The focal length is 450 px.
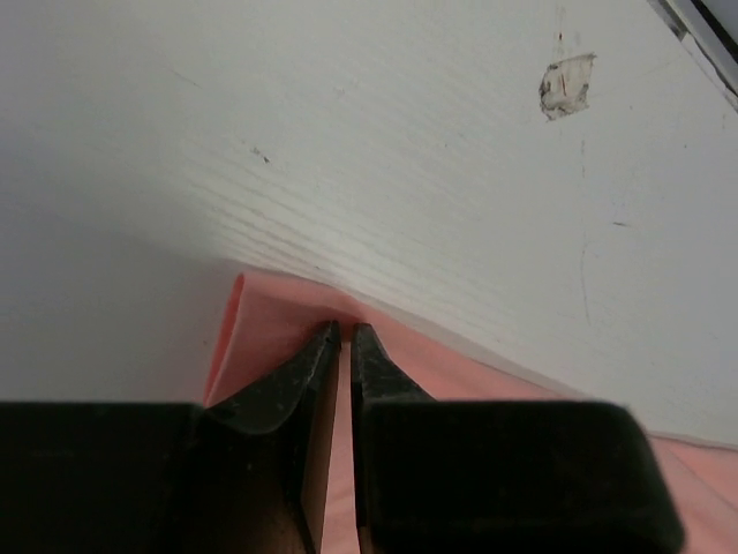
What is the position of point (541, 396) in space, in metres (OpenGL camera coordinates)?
(0.083, -0.053, -0.206)

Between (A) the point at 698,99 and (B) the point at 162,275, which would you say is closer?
(B) the point at 162,275

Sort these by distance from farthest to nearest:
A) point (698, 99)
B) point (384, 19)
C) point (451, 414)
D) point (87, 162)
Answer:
point (698, 99)
point (384, 19)
point (87, 162)
point (451, 414)

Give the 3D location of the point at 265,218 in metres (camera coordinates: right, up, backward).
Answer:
(-0.029, 0.019, -0.137)

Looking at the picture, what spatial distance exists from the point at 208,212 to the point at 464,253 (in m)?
0.093

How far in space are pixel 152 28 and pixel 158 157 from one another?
0.032 meters

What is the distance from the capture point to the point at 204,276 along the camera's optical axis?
133 millimetres

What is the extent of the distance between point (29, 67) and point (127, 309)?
63 millimetres

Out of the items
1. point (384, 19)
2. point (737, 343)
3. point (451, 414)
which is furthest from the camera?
point (737, 343)

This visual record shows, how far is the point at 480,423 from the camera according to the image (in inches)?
1.32

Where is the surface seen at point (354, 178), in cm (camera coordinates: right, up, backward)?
(-0.2, 3.3, -14.6)

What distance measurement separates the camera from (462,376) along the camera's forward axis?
0.602 feet

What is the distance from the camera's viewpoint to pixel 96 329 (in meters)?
0.123

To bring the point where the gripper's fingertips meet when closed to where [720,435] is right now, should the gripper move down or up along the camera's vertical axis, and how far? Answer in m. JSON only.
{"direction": "down", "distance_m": 0.083}

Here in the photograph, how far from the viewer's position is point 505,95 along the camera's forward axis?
16.4 centimetres

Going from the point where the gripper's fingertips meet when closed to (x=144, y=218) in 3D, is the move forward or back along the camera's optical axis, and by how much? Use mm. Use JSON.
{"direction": "back", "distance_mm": 27}

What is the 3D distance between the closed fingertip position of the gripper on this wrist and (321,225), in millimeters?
36

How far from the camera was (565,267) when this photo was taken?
19.6 cm

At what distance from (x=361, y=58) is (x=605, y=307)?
160mm

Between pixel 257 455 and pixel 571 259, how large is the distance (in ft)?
0.588

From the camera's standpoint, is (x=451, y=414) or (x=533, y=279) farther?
(x=533, y=279)

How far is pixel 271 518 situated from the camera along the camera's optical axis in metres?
0.067

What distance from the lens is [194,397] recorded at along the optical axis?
0.454 feet

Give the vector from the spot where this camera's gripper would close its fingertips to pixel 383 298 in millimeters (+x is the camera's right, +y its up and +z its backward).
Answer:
(13, 11, -11)

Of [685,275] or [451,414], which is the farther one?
[685,275]

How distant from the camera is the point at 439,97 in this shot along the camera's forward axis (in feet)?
0.502

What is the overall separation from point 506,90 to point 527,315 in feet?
0.297
